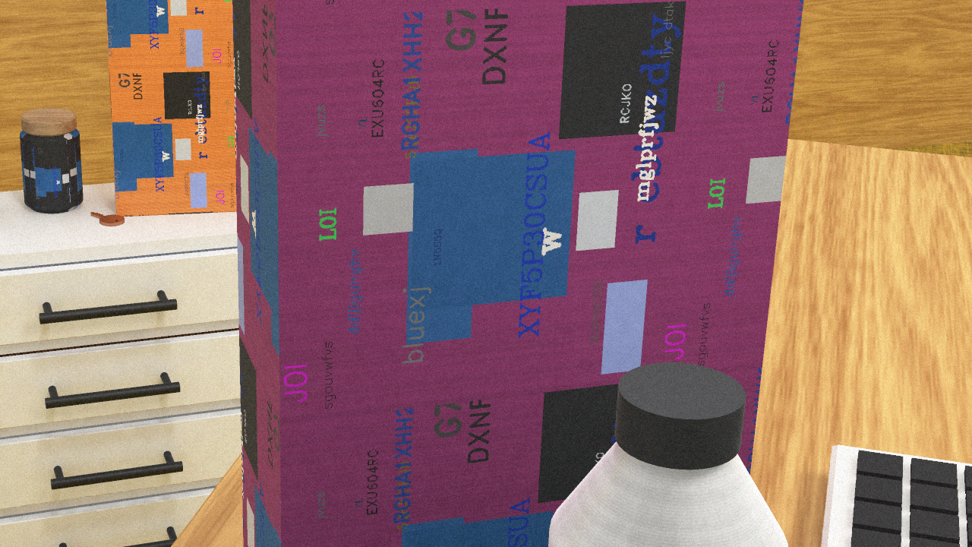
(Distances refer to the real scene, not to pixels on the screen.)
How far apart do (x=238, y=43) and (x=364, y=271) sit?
3.00 inches

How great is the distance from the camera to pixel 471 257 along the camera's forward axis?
458 mm

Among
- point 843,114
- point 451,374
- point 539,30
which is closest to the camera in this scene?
point 539,30

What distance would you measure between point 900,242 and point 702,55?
43.2 centimetres

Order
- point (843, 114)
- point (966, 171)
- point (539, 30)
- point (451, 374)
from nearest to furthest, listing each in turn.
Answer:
point (539, 30), point (451, 374), point (966, 171), point (843, 114)

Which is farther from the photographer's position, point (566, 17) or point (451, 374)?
point (451, 374)

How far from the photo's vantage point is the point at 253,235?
0.472 m

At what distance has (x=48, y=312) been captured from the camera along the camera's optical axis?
1.614 meters

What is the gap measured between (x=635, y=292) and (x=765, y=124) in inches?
2.36

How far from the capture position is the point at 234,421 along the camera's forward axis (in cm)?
176.4

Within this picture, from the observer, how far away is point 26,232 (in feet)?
5.507

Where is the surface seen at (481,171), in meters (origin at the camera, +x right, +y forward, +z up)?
(-0.001, 0.449, 0.028)

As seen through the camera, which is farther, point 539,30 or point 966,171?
point 966,171

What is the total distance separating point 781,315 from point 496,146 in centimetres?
34.8

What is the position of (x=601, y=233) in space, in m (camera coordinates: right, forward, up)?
(0.033, 0.468, 0.011)

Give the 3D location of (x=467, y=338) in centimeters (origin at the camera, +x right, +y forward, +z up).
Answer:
(-0.5, 46.7, -1.8)

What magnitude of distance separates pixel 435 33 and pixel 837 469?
25.8cm

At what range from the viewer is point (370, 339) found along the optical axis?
0.457 meters

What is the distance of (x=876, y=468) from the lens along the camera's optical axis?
1.958 feet

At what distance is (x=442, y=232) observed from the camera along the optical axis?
0.452m

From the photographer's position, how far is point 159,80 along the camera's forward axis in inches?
66.23

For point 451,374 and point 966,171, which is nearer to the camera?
point 451,374

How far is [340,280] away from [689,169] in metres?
0.104
